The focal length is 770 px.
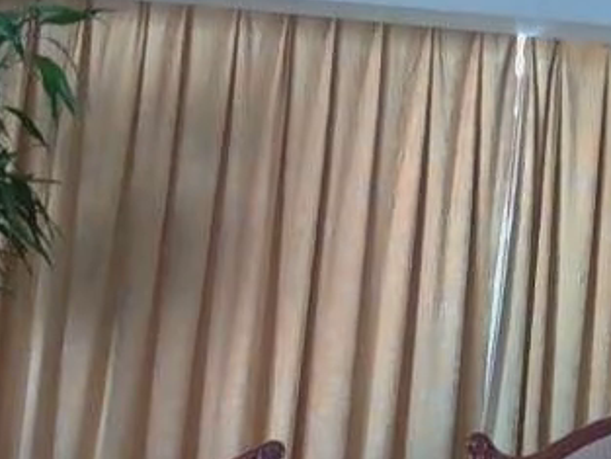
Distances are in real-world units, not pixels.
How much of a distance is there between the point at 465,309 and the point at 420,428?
43.6 centimetres

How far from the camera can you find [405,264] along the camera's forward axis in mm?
2685

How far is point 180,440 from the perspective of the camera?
2.566m

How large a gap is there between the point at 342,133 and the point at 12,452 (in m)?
1.596

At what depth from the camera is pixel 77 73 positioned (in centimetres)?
276.0

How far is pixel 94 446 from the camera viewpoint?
2570 millimetres

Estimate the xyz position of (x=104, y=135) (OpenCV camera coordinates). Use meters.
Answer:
(-0.713, -0.326, 2.746)

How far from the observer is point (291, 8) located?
2800mm

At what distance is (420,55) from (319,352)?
1.114m

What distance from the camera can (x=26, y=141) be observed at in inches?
107.19

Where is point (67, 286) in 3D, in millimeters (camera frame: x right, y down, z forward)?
(-833, 199, 2643)

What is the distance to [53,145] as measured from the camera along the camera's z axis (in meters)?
2.722

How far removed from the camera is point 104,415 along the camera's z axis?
8.477 ft

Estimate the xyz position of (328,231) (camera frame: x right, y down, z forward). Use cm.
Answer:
(7.9, 1.3, 271.0)

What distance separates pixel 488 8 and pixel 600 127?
0.622 m

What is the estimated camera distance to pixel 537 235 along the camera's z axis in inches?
107.82

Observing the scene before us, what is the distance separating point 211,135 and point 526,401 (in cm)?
143.1

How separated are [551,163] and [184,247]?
1325 millimetres
